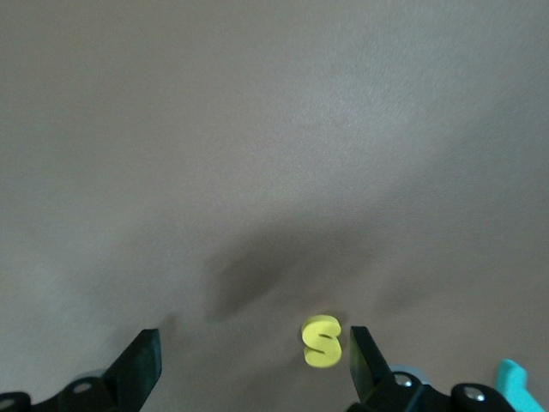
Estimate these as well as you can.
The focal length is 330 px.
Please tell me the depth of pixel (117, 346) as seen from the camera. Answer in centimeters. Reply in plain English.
Its depth is about 17.8 cm.

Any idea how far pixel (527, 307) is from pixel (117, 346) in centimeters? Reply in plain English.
Straight line: 21.7 cm.

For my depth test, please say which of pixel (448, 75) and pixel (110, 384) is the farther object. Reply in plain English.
Pixel (448, 75) is deeper.

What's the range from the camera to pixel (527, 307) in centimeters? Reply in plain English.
Close to 17.1 cm.

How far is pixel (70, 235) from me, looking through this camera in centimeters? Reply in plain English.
I'd estimate 17.4 cm.

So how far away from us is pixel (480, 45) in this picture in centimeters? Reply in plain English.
Somewhere near 16.3 cm.

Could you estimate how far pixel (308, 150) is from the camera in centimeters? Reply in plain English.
About 16.8 cm from the camera.

